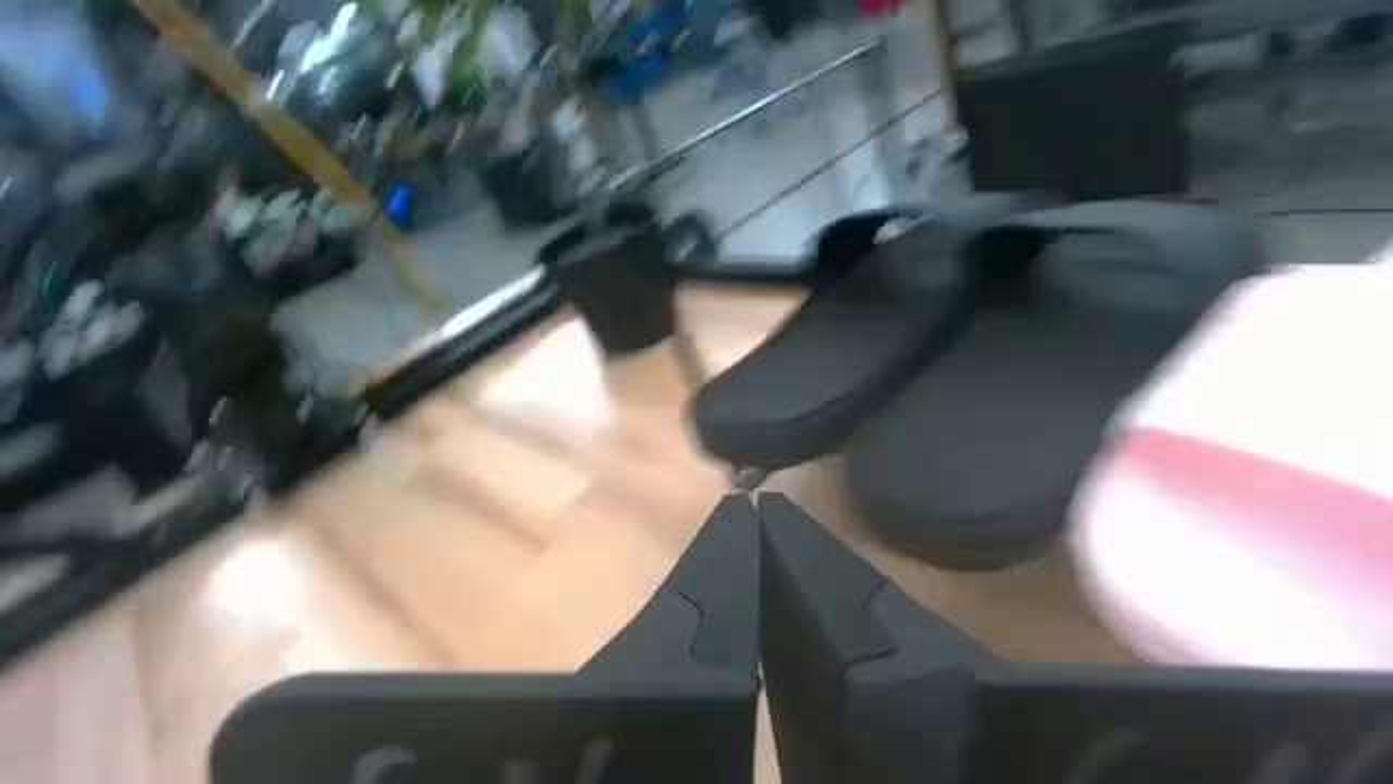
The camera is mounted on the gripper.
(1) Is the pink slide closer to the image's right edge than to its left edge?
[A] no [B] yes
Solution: B
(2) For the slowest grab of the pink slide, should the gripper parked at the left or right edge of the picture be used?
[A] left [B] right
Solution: A
